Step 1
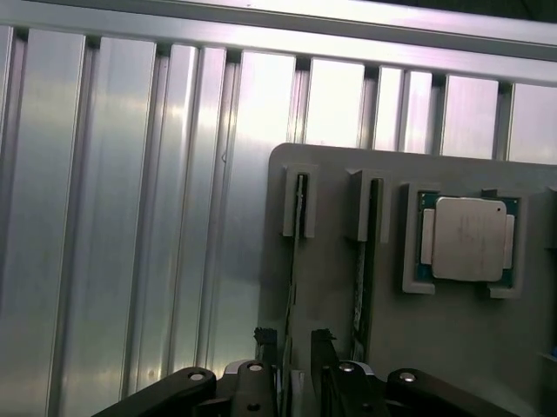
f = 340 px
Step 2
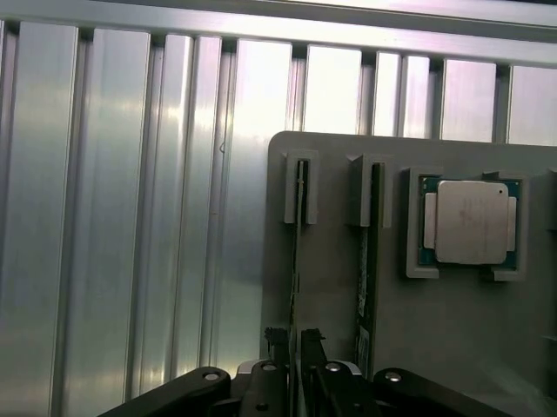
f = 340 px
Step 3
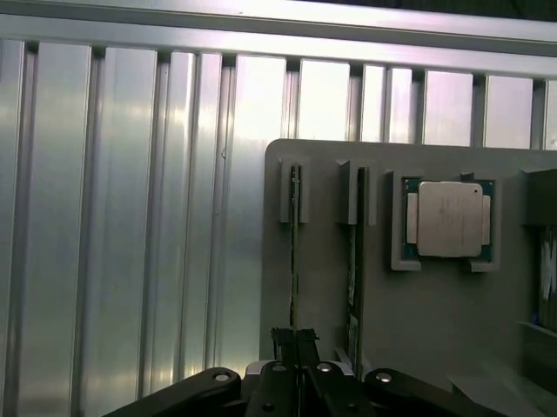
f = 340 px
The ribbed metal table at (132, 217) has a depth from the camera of 20.8 centimeters.
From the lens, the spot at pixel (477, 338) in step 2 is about 18.8 centimeters away.
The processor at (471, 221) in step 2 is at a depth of 17.5 centimeters.
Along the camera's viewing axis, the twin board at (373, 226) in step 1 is 16.4 centimeters out.
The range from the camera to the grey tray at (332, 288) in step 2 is 18.5 centimeters.
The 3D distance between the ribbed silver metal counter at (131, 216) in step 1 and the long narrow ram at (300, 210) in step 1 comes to 9.7 centimeters.
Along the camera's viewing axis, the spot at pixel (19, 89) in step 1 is 19.0 centimeters out.
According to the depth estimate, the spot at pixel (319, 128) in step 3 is 21.2 centimeters from the camera.
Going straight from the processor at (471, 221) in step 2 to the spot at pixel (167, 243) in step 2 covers 16.2 centimeters.
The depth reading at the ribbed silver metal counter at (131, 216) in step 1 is 19.1 centimeters.
